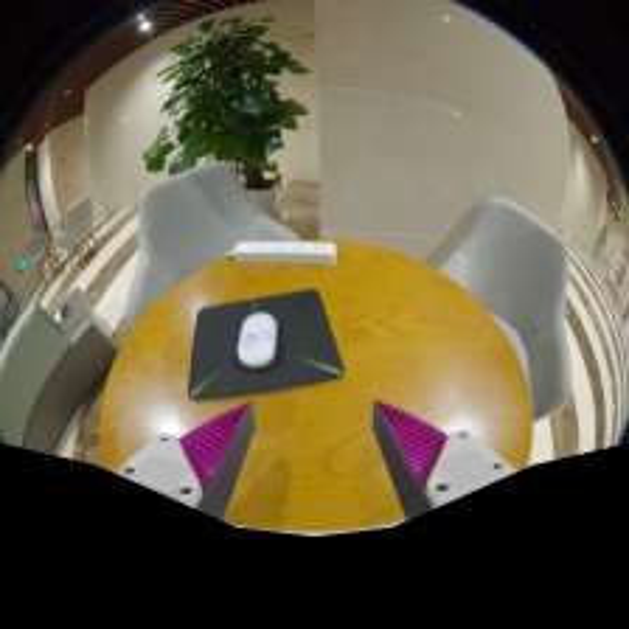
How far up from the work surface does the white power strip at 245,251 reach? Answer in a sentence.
I'd say 2.9 centimeters.

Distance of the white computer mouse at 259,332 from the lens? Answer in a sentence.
Its depth is about 38.7 centimeters.

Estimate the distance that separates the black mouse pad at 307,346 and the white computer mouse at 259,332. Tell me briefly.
8.0 centimeters

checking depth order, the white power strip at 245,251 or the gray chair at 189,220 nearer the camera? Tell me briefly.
The white power strip, by the look of it.

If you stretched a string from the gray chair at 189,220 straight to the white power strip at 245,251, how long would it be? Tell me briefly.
Roughly 63.4 centimeters in a straight line.

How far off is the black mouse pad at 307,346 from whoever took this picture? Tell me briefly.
Roughly 39.8 centimeters from the viewpoint.

